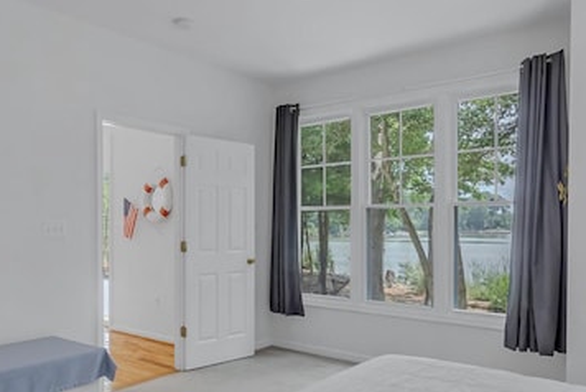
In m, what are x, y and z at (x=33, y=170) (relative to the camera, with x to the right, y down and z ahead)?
(-1.74, -0.16, 3.40)

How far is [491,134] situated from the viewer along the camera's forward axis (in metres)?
4.15

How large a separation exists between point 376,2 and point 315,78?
169cm

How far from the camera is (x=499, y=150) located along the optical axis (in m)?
4.10

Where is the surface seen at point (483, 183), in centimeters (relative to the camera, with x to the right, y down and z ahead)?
(150, -8, 416)

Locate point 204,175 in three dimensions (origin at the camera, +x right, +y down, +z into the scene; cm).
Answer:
(-78, -17, 453)

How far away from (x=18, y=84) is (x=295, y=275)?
2.87 metres

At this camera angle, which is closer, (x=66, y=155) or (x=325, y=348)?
(x=66, y=155)

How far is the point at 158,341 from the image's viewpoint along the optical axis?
540cm

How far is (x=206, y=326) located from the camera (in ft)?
14.5

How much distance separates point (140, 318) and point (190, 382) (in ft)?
6.25

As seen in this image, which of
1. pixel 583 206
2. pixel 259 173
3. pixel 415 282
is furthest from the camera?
pixel 259 173

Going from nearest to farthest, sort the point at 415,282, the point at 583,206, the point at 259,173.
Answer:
the point at 583,206 → the point at 415,282 → the point at 259,173

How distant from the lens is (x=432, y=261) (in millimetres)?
4352

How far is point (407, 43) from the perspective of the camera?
4.25 m

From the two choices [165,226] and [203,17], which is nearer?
[203,17]

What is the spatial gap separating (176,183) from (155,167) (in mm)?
1249

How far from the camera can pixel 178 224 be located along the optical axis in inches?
172

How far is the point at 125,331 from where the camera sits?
19.0ft

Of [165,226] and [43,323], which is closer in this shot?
[43,323]

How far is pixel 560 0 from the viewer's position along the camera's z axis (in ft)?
11.5

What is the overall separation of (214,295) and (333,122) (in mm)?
2009

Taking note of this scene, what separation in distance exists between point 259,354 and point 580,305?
286 cm
